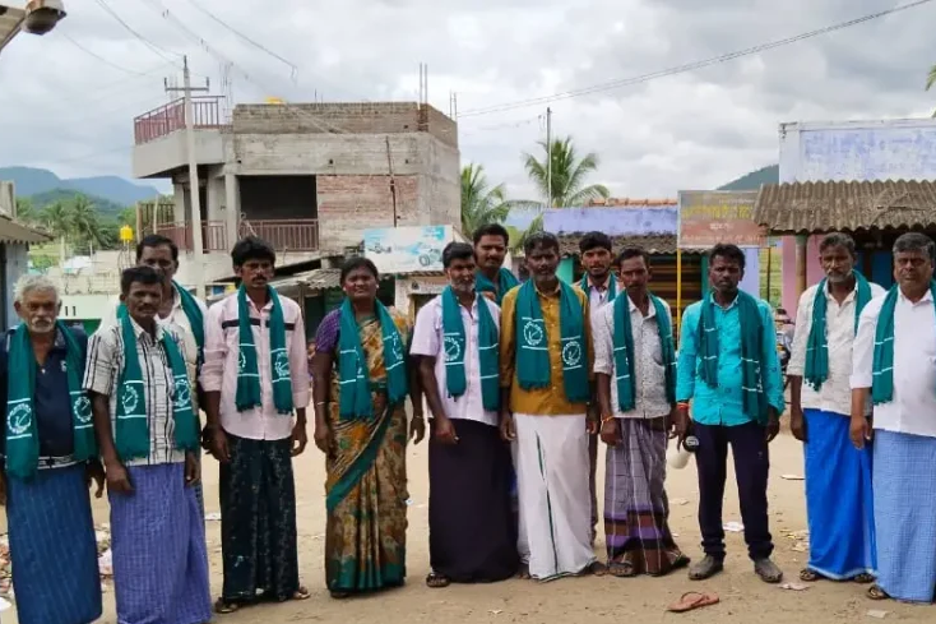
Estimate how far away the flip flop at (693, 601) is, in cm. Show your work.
Edge pixels: (666, 609), (717, 595)
Real span ≈ 25.0 cm
Span in pixels = sqrt((717 - 666)^2 + (609 - 595)^2) = 53 px
Focal length ≈ 1000 px
Distance from the camera = focal length * real span / span in pixels = 1000 * 25.0 / 53 = 471.7 cm
